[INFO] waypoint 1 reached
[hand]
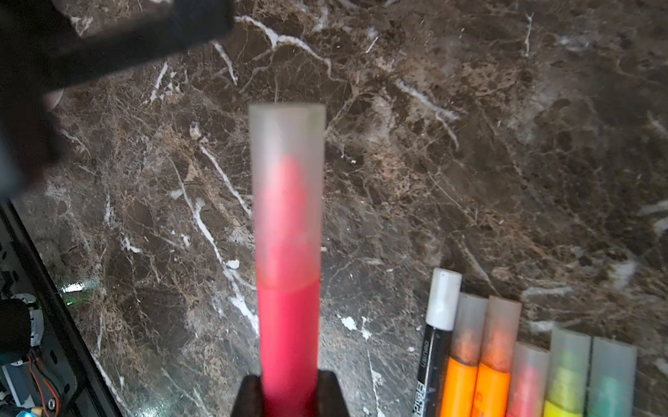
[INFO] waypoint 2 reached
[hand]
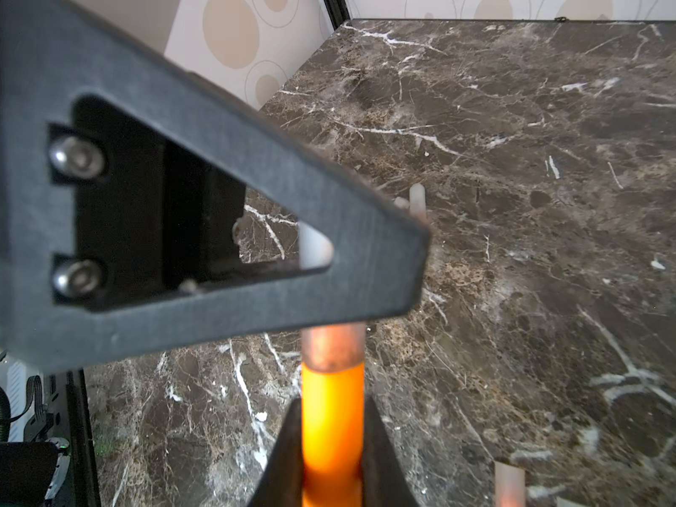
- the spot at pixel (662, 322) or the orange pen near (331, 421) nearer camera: The orange pen near (331, 421)
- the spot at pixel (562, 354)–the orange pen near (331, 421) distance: 0.205 meters
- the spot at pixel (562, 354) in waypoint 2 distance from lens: 0.197 meters
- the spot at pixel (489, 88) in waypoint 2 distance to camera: 0.335 meters
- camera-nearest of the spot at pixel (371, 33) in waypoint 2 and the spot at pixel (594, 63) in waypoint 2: The spot at pixel (594, 63) in waypoint 2
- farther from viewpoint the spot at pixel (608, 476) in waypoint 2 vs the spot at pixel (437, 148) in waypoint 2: The spot at pixel (437, 148) in waypoint 2
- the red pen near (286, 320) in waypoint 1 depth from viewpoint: 0.072 meters
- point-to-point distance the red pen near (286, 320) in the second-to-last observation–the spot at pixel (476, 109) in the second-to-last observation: 0.192 meters
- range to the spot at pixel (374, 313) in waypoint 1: 0.224 meters
